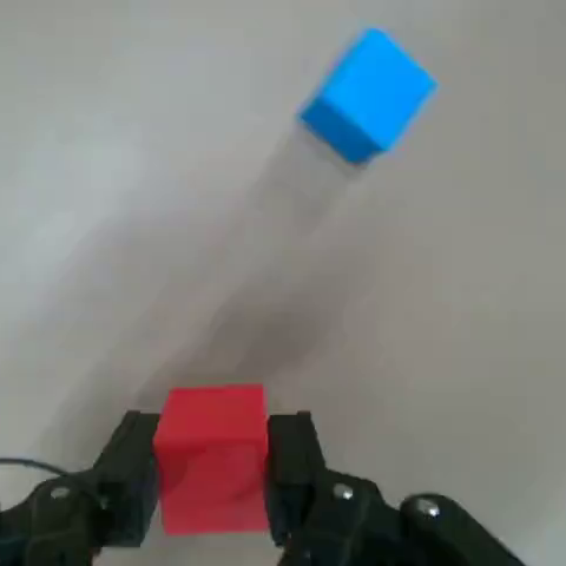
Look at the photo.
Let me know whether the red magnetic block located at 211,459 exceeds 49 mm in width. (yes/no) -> No
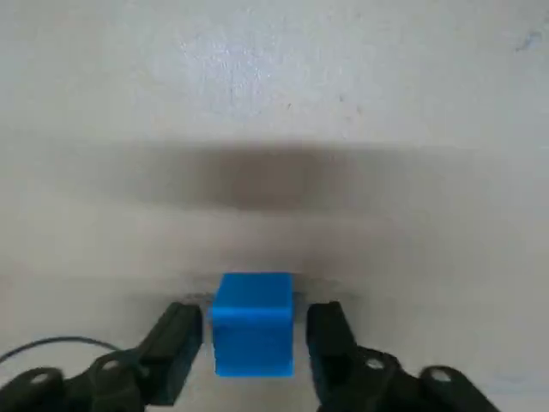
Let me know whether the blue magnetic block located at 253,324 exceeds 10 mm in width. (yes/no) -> Yes
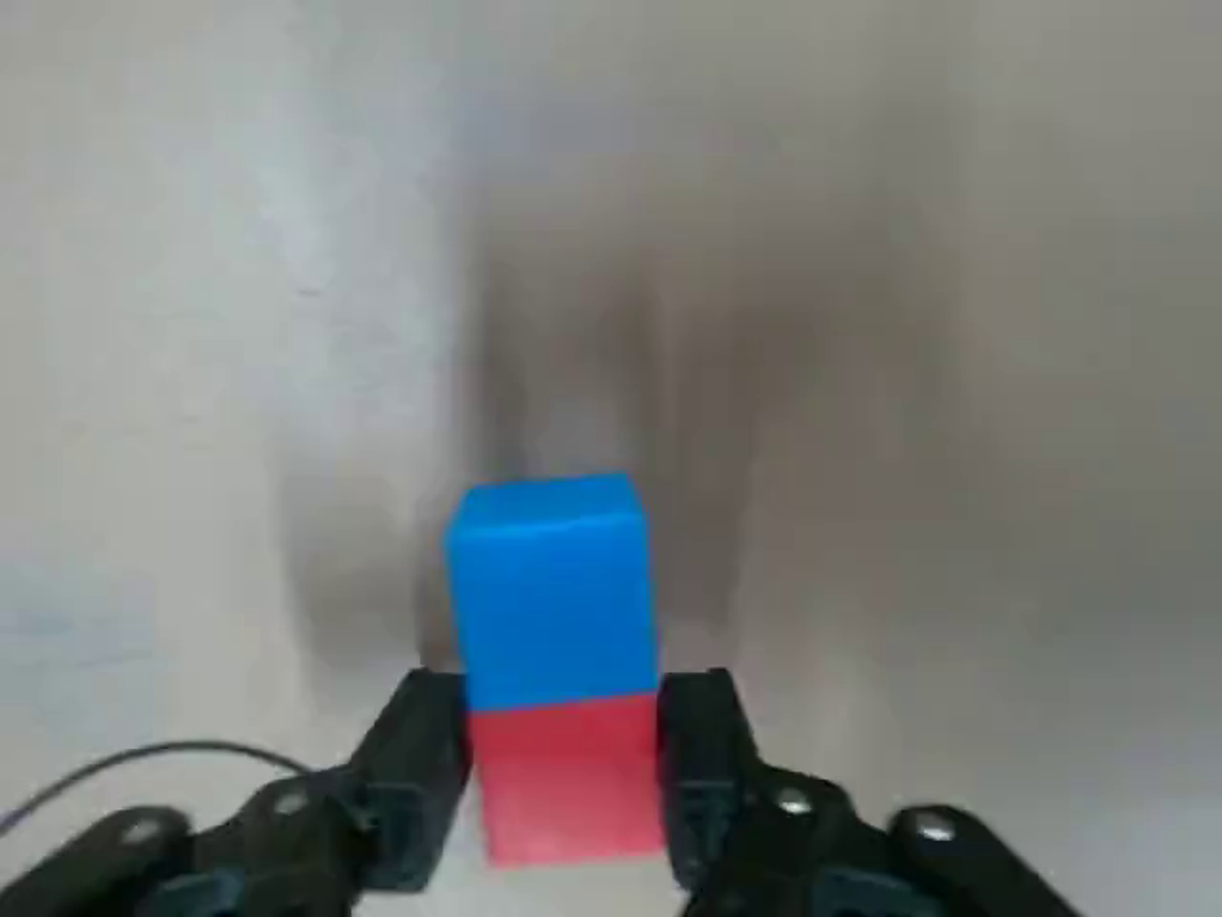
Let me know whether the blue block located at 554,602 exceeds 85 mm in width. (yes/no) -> No
